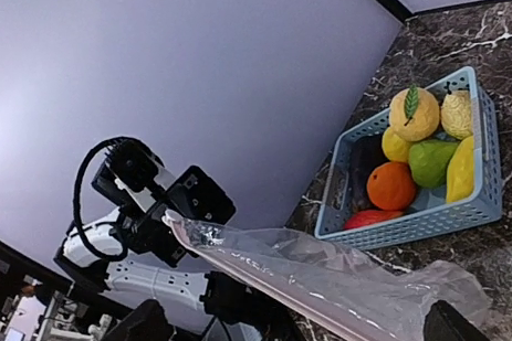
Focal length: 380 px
my fingertips and the light-blue perforated basket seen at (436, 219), less than 9in apart? -> Nope.
from the fingertips, is the lemon seen at (456, 109) under 38in away -> Yep.
